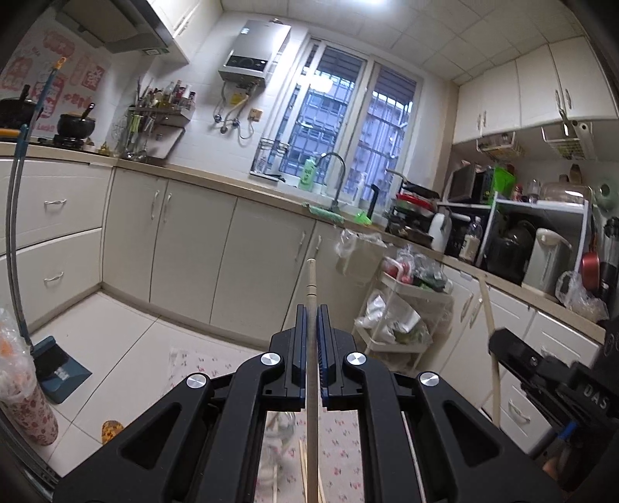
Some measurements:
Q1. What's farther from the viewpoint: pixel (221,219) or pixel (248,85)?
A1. pixel (248,85)

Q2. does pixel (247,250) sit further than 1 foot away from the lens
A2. Yes.

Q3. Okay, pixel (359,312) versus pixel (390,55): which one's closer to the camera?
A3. pixel (359,312)

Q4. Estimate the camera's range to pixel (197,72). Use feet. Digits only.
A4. 4.2

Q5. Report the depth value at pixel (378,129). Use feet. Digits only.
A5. 5.5

